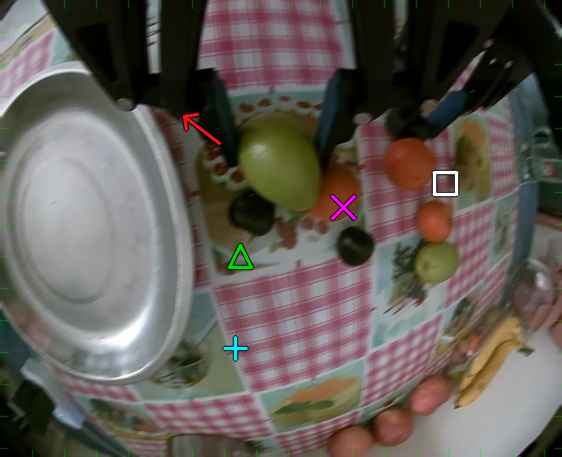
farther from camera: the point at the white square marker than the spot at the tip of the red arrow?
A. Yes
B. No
A
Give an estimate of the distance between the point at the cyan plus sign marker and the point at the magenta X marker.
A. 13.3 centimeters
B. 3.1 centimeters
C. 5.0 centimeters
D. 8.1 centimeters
A
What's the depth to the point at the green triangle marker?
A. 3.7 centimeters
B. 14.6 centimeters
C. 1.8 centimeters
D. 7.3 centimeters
B
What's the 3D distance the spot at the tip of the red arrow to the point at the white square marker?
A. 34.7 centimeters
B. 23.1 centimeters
B
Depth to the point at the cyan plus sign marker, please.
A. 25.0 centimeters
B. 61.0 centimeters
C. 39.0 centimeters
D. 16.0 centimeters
D
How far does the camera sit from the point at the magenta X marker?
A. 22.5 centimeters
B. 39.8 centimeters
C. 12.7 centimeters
C
